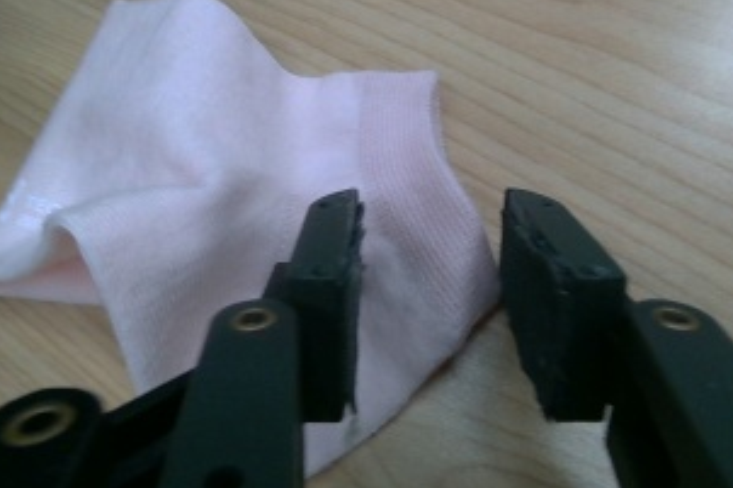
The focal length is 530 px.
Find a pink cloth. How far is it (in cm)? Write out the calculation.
Position in the image: (195, 142)
Endpoints: (56, 105), (467, 330)
Span in pixels = √((467 - 56)² + (330 - 105)²) = 469 px
Physical span ≈ 9.8 cm
Depth = focal length · physical span / span in pixels = 530 · 9.8 / 469 = 11.1 cm
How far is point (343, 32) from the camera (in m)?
0.152
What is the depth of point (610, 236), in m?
0.115
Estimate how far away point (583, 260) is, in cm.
7.3
